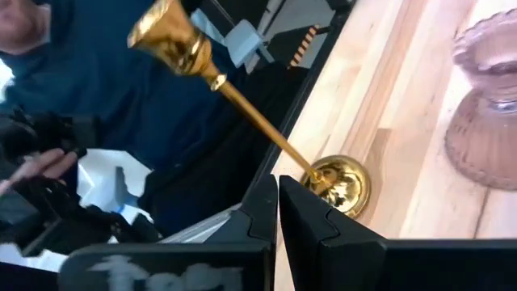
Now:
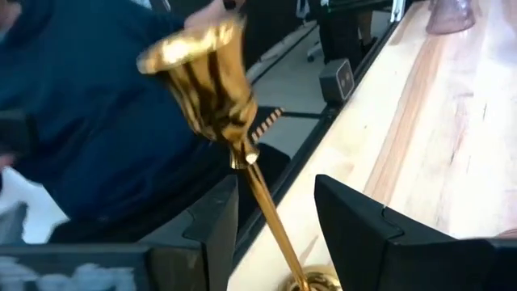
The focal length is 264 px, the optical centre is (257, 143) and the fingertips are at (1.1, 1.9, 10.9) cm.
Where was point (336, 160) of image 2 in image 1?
[344, 66]
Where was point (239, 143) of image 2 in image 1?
[208, 70]
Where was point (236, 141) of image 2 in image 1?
[204, 70]
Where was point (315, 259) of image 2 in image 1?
[330, 152]
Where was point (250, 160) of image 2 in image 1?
[219, 80]
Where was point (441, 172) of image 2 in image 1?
[441, 52]
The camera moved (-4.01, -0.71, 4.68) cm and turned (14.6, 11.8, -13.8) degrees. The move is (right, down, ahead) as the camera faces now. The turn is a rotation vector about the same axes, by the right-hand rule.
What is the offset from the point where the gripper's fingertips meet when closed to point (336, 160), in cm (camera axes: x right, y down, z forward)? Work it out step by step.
Match in image 1: (344, 66)
Lens distortion: small
Corrected for the turn = (344, 66) rotated by (-14.6, -11.8, 13.8) degrees = (292, 152)
Disparity in x = 292 - 336 = -44 px
Pixels from centre = 292 - 257 = 35 px
Depth = (focal length * move right - pixels from centre * move ahead) / disparity = (264 * (-4.01) - 35 * 4.68) / (-44) = (-1058.64 - 163.8) / (-44) = -1222.44 / (-44) = 27.8 cm
Right of the camera = (x - centre x) * depth / focal length = (336 - 257) * 27.8 / 264 = 8.3 cm
Down from the camera = (y - centre y) * depth / focal length = (160 - 143) * 27.8 / 264 = 1.8 cm
Offset = (right, down, depth) - fingertips = (8.3, 1.8, 27.8) - (1.1, 1.9, 10.9) = (7.2, -0.1, 16.9) cm
Between the fingers? no
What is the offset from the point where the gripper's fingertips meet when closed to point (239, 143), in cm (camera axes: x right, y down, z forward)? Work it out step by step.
Match in image 1: (208, 70)
Lens distortion: small
Corrected for the turn = (208, 70) rotated by (-14.6, -11.8, 13.8) degrees = (164, 120)
Disparity in x = 164 - 239 = -75 px
Pixels from centre = 164 - 257 = -93 px
Depth = (focal length * move right - pixels from centre * move ahead) / disparity = (264 * (-4.01) - (-93) * 4.68) / (-75) = (-1058.64 - (-435.24)) / (-75) = -623.4 / (-75) = 8.3 cm
Right of the camera = (x - centre x) * depth / focal length = (239 - 257) * 8.3 / 264 = -0.6 cm
Down from the camera = (y - centre y) * depth / focal length = (143 - 143) * 8.3 / 264 = 0.0 cm
Offset = (right, down, depth) - fingertips = (-0.6, 0.0, 8.3) - (1.1, 1.9, 10.9) = (-1.7, -1.9, -2.6) cm
Between the fingers? no
